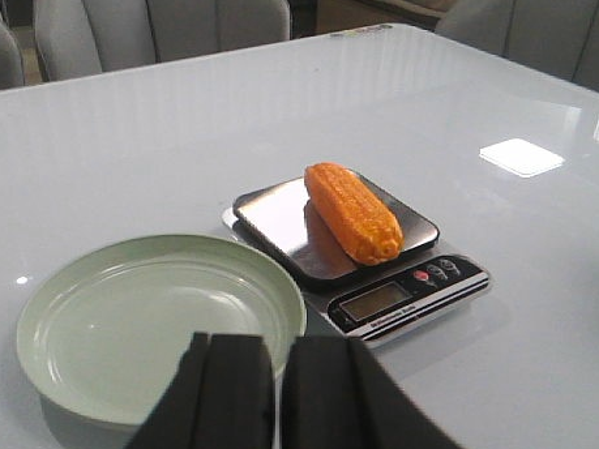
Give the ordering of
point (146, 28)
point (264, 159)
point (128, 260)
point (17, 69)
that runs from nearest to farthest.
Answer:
point (128, 260) → point (264, 159) → point (17, 69) → point (146, 28)

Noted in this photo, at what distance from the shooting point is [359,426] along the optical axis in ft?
0.29

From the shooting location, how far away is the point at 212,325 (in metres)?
0.47

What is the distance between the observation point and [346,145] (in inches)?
29.76

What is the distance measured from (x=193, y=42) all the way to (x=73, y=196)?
715 millimetres

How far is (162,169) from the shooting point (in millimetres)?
688

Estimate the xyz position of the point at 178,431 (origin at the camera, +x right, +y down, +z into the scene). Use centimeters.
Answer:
(-1.6, 2.7, 8.3)

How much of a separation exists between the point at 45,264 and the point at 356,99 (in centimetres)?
49.2

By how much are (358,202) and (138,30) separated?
876mm

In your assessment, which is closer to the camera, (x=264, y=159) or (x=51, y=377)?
(x=51, y=377)

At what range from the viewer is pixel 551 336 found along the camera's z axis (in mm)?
498

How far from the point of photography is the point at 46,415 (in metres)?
0.40

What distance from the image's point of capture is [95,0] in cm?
115.0

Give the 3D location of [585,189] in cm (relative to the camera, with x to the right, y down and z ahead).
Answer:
(30.2, -3.7, 69.2)

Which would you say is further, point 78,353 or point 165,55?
point 165,55

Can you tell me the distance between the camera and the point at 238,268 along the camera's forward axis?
1.702ft

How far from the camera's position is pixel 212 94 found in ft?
2.85

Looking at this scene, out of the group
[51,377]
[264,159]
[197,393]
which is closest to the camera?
[197,393]

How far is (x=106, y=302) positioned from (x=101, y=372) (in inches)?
2.87

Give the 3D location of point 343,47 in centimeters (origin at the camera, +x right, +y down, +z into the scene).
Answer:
(7.3, -29.2, 106.3)

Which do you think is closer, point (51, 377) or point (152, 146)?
point (51, 377)

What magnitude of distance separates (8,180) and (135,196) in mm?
136

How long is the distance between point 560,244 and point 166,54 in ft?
2.97
